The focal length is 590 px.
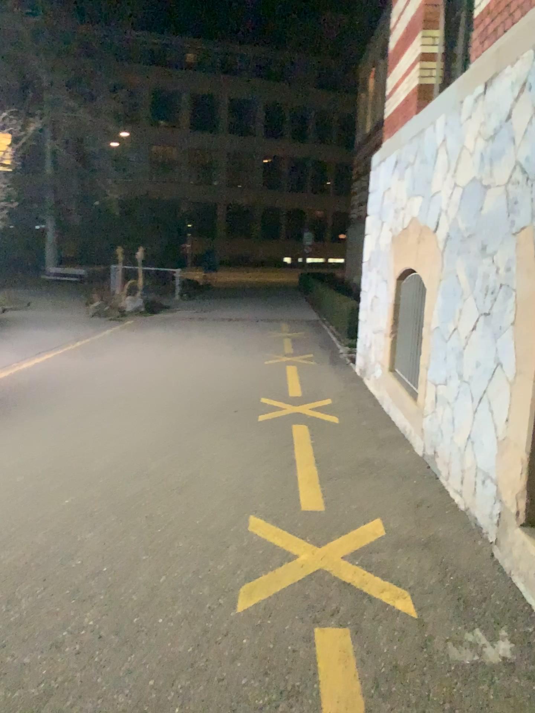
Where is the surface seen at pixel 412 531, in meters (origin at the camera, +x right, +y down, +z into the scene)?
(0.83, 1.04, 3.35)

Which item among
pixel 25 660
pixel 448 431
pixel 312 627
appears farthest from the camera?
pixel 448 431

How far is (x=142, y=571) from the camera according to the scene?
2908mm

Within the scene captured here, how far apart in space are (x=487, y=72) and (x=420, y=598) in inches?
119

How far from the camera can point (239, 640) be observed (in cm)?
238

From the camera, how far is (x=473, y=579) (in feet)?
9.36

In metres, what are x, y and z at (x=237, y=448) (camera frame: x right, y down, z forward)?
(-0.24, 0.81, 4.81)

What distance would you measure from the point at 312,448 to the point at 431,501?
4.11 feet

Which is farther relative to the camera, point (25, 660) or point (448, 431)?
point (448, 431)

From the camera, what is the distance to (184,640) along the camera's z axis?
94.0 inches

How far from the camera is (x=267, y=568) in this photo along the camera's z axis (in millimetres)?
2938

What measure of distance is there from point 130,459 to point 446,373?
2.44 m

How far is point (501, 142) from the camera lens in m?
3.25

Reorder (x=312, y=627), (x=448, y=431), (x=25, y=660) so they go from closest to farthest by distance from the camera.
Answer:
(x=25, y=660), (x=312, y=627), (x=448, y=431)

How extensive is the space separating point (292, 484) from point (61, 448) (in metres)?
1.94

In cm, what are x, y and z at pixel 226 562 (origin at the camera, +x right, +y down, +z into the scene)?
(-21, 109, 299)

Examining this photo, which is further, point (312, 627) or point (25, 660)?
point (312, 627)

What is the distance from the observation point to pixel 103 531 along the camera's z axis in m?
3.32

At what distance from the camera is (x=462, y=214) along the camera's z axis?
3.88 metres

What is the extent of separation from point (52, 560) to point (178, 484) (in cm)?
115

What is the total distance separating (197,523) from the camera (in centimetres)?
344

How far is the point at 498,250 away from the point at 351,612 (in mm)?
2002
